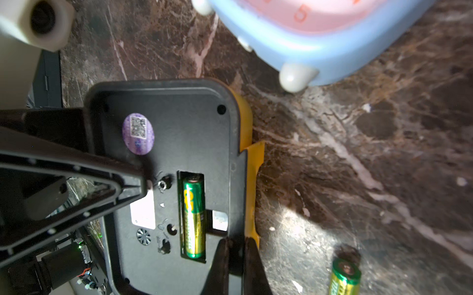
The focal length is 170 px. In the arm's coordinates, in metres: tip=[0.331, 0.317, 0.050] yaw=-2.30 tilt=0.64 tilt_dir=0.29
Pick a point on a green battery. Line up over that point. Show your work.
Green battery: pixel (345, 278)
Going straight down, the gripper lands at: (261, 217)
Gap right in the picture ≈ 0.055 m
Gap up in the picture ≈ -0.012 m
Picture right, in the arm's axes = (cos(yaw), sin(yaw)) = (cos(-2.30), sin(-2.30)) = (-0.666, -0.746)
Picture up, in the arm's axes = (-sin(yaw), cos(yaw)) = (0.746, -0.666)
Move = gap right × picture right + gap up × picture up = 0.055 × (-0.666, -0.746) + (-0.012) × (0.746, -0.666) = (-0.046, -0.033) m
Goal = tip + move = (0.331, 0.317) + (-0.046, -0.033) = (0.285, 0.284) m
Length of the move = √((-0.046)² + (-0.033)²) = 0.057 m
Lined up already (within 0.02 m)? 0.057 ≥ 0.02, so no
